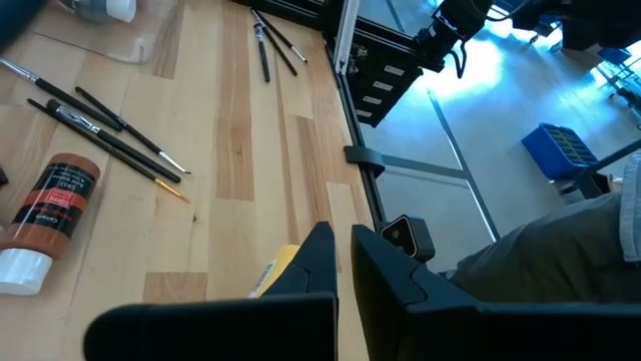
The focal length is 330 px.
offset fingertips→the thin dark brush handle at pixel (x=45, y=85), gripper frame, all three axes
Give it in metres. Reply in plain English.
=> Should be 0.27 m to the left, 0.04 m up and 0.21 m forward.
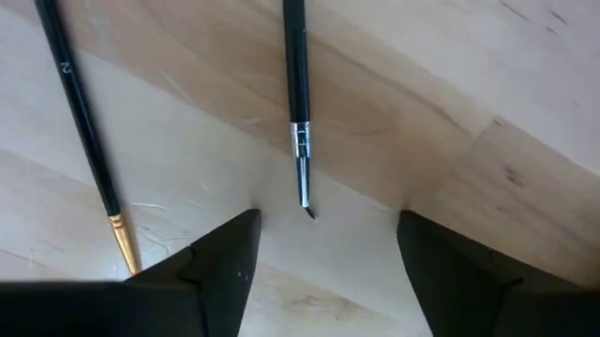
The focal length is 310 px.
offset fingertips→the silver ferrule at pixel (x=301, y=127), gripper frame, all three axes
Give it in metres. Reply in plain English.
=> Should be 0.01 m to the left, 0.03 m up and 0.00 m back.
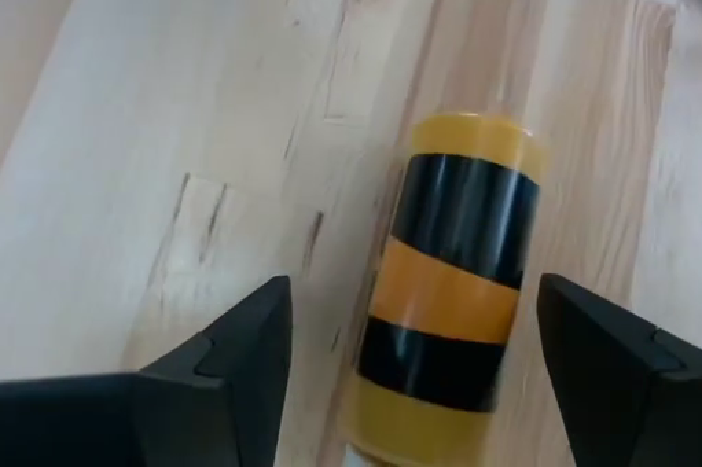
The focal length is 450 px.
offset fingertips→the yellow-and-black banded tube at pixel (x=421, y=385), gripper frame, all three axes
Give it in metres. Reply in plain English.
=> Should be 0.00 m to the right, 0.01 m down and 0.02 m back.
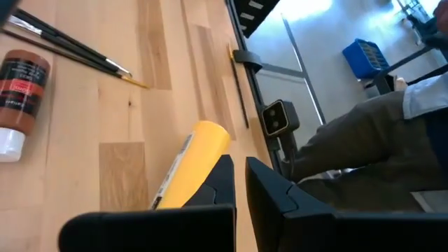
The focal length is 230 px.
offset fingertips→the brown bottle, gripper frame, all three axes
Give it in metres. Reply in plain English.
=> Should be 0.19 m to the left, 0.04 m up and 0.11 m forward.
